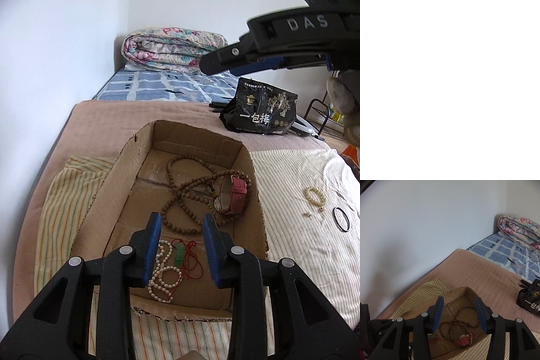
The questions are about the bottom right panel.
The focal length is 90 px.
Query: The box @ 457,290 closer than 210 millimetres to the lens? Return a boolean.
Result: false
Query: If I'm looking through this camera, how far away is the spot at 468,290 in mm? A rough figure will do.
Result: 277 millimetres
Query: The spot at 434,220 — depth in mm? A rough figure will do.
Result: 324 millimetres
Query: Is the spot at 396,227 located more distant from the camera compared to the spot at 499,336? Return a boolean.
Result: true
